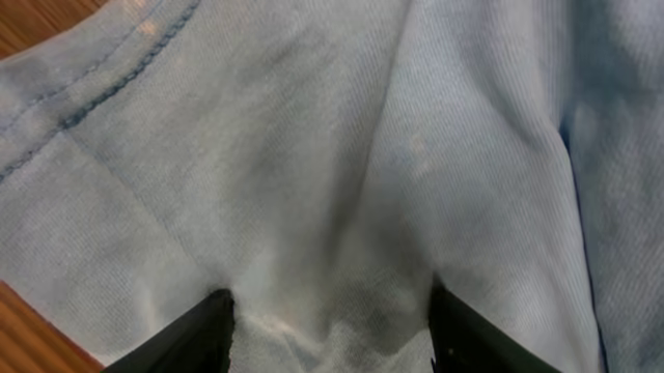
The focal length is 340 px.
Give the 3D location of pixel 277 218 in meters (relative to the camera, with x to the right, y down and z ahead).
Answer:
(-0.015, 0.008, 0.093)

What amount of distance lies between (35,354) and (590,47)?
176mm

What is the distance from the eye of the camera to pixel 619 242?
9.0 centimetres

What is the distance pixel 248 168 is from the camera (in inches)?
3.56

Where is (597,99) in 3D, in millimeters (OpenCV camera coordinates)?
(68, -23, 86)

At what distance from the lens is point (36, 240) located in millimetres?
91

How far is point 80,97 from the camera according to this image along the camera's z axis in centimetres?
8.5

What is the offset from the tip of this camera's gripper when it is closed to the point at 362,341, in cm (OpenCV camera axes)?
(0.9, 1.0, 0.0)

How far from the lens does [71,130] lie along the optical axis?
87 millimetres

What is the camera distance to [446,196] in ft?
0.29

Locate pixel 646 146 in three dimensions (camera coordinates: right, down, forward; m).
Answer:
(0.077, -0.010, 0.082)

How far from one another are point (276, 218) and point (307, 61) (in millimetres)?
42

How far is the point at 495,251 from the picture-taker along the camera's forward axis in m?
0.09

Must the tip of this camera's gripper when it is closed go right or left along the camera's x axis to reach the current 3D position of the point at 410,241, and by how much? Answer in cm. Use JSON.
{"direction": "right", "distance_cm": 2.2}

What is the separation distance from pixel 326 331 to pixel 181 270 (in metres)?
0.04

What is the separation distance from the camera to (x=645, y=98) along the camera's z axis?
0.08 metres

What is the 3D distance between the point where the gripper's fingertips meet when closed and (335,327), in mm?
7

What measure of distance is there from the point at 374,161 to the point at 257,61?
39mm

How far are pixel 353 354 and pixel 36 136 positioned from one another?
103 millimetres

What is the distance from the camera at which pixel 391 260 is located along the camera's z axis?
0.307 ft

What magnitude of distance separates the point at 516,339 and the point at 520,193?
4.2 centimetres
